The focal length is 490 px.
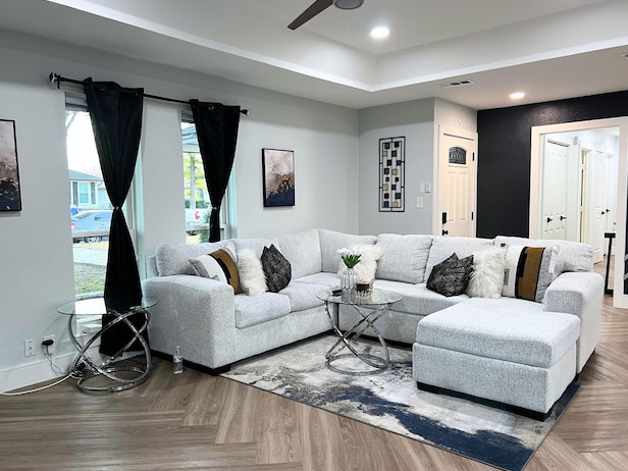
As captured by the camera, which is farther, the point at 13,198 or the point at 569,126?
the point at 569,126

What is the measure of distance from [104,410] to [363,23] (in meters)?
3.55

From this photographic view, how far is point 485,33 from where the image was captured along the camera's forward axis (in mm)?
4366

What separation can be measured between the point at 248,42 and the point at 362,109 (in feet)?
8.62

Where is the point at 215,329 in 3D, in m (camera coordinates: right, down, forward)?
(-0.69, 0.67, 3.48)

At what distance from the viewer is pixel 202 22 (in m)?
3.64

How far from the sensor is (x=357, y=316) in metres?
4.36

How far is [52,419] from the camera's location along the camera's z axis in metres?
2.93

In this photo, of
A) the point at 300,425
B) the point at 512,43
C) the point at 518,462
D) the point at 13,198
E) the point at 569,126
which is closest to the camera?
the point at 518,462

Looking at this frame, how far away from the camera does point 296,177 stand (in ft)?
18.4

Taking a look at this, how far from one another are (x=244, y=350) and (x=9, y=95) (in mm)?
2398

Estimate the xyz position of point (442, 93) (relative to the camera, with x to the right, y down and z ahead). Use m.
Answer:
(1.45, -1.59, 5.49)

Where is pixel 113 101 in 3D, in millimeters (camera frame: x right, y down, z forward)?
(-1539, -1030, 3786)

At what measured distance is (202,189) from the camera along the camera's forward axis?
15.5 ft

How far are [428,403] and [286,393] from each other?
0.90m

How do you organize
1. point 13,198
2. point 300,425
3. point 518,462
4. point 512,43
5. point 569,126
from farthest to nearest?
point 569,126, point 512,43, point 13,198, point 300,425, point 518,462

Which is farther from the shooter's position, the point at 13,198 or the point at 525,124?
the point at 525,124

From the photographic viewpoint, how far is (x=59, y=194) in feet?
11.8

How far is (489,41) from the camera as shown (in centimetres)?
438

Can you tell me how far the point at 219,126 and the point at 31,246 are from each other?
1.92 metres

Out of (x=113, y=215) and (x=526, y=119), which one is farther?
(x=526, y=119)

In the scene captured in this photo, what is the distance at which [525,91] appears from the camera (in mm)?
5410

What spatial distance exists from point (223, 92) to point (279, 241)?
1.54 meters
